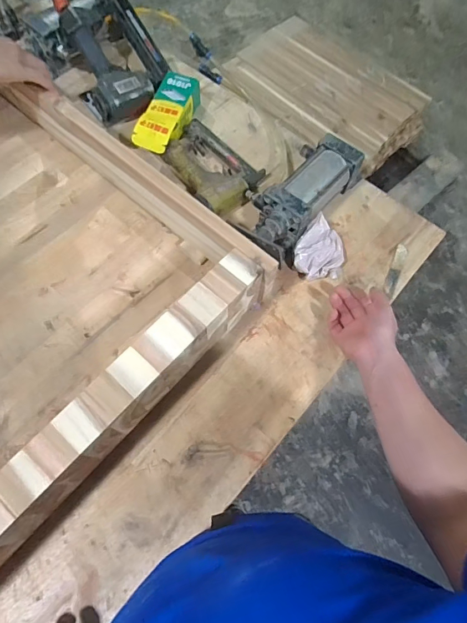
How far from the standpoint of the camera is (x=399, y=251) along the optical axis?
0.654 meters

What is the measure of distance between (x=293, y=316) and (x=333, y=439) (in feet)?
2.864

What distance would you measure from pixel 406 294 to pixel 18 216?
1394 mm

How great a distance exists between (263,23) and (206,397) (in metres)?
2.207

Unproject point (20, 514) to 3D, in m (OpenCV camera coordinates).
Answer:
(-0.217, 0.207, 0.402)

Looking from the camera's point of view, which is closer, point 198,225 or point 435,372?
point 198,225

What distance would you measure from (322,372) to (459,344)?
3.748 ft

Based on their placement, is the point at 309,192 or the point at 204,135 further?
the point at 204,135

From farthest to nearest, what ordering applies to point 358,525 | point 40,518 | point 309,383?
point 358,525
point 309,383
point 40,518

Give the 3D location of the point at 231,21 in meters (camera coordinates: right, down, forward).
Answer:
(-0.010, -1.485, 2.024)

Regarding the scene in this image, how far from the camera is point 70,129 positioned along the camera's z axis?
2.073 feet

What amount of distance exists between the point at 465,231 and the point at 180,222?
1.491 metres

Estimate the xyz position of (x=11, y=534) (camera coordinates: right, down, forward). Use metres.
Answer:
(-0.232, 0.233, 0.412)

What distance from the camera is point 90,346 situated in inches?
22.82

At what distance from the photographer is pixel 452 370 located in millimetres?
1438

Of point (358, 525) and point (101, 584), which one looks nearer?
point (101, 584)

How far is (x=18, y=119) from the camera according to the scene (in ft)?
2.416

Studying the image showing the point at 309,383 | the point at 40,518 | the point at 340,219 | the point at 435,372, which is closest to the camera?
the point at 40,518

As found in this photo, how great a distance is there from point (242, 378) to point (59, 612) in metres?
0.346

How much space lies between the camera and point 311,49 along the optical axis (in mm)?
1544

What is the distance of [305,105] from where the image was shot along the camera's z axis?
4.801ft

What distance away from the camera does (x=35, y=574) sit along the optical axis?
465mm

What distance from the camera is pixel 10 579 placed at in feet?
1.516
